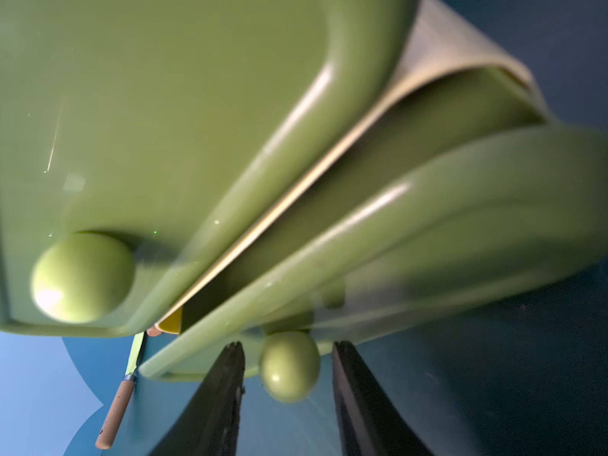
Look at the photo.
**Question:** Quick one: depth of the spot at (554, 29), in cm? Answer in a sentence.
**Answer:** The range from the camera to the spot at (554, 29) is 10.4 cm.

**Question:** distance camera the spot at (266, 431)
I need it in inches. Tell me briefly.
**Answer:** The depth of the spot at (266, 431) is 6.3 in.

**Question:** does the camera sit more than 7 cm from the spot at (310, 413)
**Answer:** yes

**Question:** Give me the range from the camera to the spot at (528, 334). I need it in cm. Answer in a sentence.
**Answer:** Along the camera's viewing axis, the spot at (528, 334) is 8.8 cm out.

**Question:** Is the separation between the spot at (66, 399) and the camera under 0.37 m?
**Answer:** no

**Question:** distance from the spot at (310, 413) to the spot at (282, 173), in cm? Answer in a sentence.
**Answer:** The direct distance between the spot at (310, 413) and the spot at (282, 173) works out to 13.2 cm.

